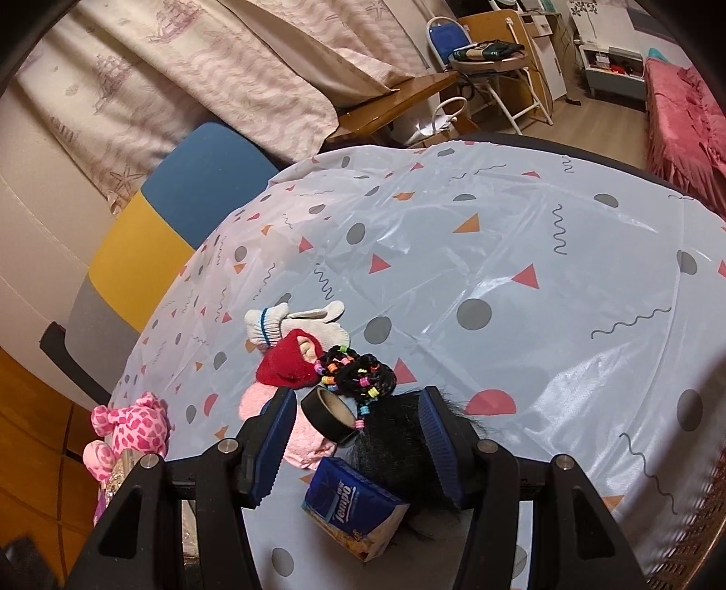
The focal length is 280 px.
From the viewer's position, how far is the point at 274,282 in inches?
16.13

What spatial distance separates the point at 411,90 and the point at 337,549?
3.582 ft

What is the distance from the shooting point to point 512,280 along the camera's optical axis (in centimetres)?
21.7

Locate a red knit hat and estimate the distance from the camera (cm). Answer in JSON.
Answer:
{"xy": [291, 361], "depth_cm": 26.1}

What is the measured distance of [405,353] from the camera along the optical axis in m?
0.240

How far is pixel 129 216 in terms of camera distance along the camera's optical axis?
2.156 ft

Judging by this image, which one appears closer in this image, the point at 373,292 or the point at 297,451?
the point at 297,451

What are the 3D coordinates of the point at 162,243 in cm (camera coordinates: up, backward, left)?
(23.8, -71.9, 62.9)

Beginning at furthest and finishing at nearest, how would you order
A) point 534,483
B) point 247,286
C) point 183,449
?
point 247,286
point 183,449
point 534,483

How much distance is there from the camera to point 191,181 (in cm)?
69.3

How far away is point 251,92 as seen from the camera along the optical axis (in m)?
0.651

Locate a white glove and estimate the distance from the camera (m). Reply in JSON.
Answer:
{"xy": [291, 325], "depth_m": 0.291}

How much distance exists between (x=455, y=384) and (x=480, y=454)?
5.23 inches

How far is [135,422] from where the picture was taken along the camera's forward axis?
30.6 centimetres

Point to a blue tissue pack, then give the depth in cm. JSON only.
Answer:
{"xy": [350, 511], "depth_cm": 15.3}

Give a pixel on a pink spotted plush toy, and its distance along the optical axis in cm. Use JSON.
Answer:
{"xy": [129, 427], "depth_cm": 29.7}

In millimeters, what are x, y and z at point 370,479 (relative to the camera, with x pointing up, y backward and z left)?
(-118, -178, -10)

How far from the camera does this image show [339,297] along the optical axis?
0.324m

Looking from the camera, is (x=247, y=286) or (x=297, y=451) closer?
(x=297, y=451)

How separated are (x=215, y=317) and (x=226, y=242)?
0.522ft

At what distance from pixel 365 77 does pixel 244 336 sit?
3.062ft
